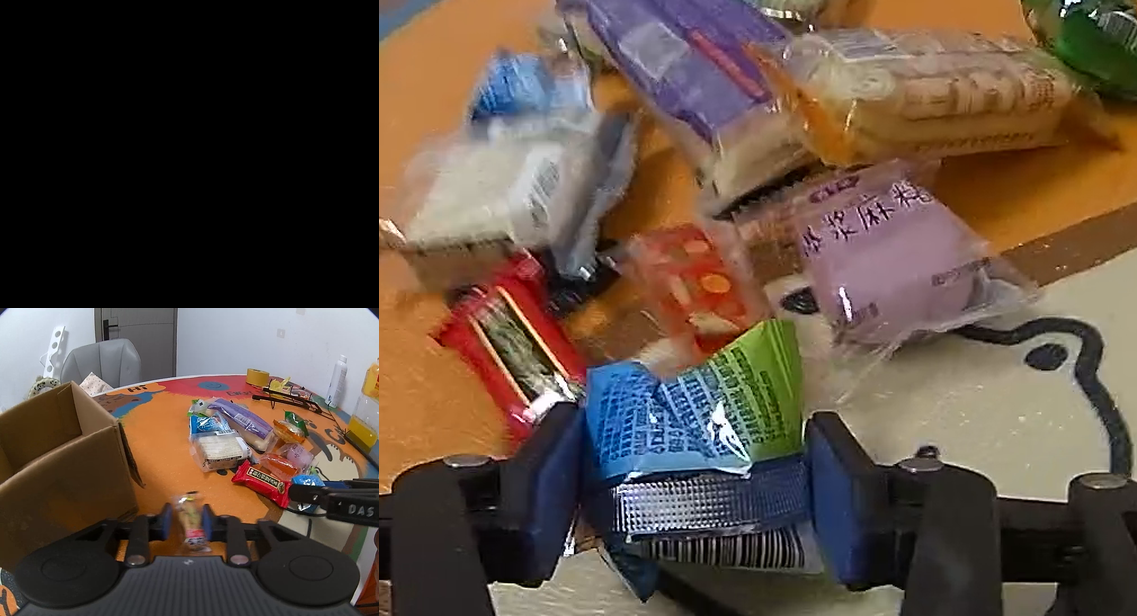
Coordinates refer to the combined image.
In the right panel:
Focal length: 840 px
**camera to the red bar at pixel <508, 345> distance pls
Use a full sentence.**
The estimated depth of the red bar at pixel <508, 345> from the camera is 7.6 inches.

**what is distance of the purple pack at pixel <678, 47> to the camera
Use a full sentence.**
The purple pack at pixel <678, 47> is at a depth of 9.6 inches.

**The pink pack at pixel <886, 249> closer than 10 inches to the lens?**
Yep.

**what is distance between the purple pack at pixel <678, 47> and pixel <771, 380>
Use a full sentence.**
The vector from the purple pack at pixel <678, 47> to pixel <771, 380> has a length of 5.6 inches.

